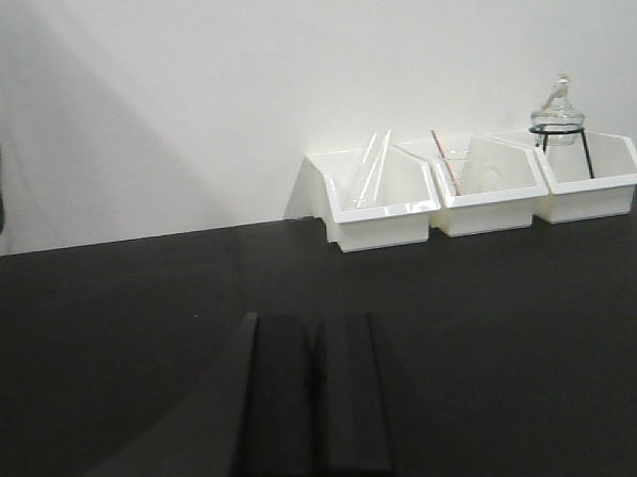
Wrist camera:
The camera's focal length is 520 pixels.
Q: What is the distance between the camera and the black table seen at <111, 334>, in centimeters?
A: 57.3 cm
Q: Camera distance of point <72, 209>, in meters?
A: 0.863 m
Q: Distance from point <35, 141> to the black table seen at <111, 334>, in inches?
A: 16.5 in
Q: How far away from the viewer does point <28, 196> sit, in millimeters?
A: 844 mm
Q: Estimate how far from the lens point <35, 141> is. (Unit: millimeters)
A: 820 mm
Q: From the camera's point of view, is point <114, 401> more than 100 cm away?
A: no
